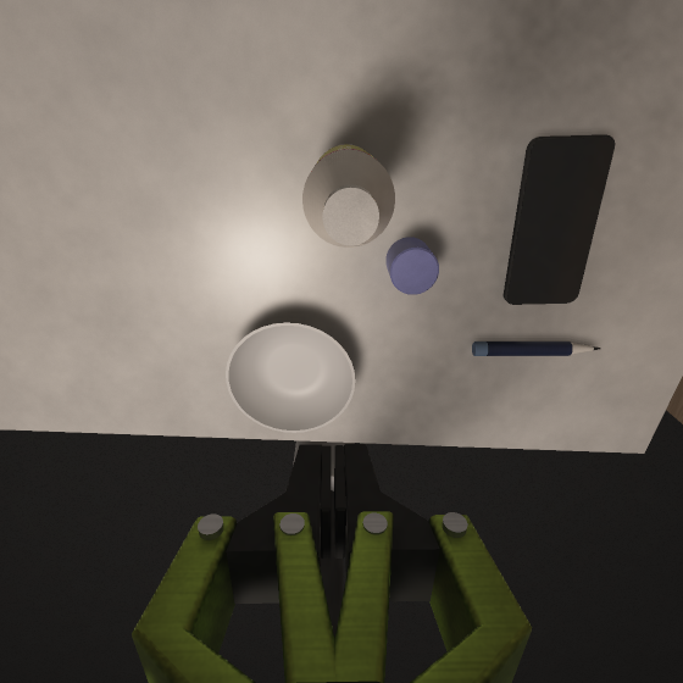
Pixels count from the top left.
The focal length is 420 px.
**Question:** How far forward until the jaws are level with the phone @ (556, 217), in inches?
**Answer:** Roughly 12.4 inches.

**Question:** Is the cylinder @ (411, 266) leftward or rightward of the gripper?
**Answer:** Right for the cylinder @ (411, 266).

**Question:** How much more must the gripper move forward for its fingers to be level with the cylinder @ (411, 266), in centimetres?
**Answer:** It's 28.3 centimetres.

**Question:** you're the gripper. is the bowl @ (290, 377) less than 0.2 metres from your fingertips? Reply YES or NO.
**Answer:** NO

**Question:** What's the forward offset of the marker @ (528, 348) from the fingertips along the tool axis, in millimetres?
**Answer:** It's 308 millimetres.

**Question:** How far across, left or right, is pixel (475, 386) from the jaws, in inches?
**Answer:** My estimate is 6.4 inches to the right.

